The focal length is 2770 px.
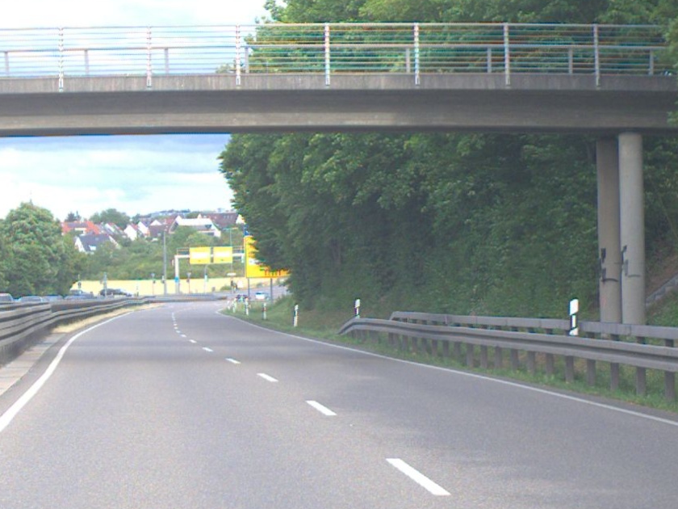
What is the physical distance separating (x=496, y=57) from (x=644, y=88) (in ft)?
44.6

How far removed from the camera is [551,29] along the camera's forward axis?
66.1m

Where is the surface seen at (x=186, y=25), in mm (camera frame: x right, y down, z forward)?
(-3104, -4630, 56408)

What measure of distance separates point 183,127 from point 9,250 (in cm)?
470

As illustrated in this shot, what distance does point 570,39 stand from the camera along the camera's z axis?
66.4 m

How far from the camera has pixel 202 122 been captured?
5736cm

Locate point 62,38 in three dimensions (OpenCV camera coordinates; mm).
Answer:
(-5640, -4377, 56307)

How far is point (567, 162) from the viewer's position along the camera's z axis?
233ft

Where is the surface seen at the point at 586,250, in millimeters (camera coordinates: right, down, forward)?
(6311, -91, 71030)

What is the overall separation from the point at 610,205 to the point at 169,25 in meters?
14.9

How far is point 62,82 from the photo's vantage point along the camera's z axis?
56.1 m

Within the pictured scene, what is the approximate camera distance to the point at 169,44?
204ft

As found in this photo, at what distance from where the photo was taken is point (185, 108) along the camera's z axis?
57194 mm

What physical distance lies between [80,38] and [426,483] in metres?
36.5

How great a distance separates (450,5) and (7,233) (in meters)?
18.9

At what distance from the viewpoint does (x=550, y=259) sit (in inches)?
3046

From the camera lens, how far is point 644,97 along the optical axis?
5658 centimetres
